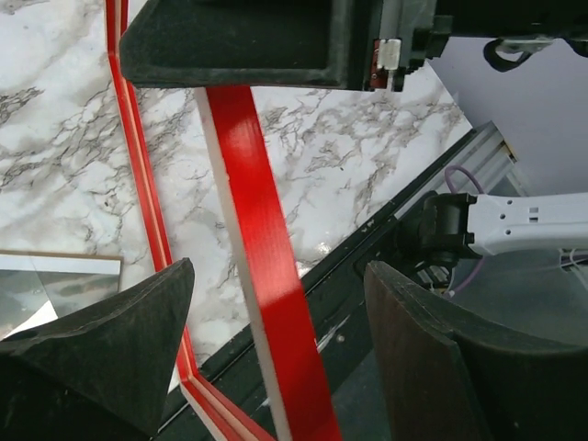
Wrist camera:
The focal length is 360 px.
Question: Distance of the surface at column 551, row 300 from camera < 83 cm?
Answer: Yes

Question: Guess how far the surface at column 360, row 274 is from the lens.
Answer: 52.6 cm

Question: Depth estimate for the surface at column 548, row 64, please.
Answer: 54.0 cm

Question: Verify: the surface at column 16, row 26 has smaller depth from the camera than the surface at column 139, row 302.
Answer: No

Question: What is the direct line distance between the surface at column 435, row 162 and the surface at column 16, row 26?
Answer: 61.3 cm

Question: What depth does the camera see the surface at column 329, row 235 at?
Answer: 52.1 cm

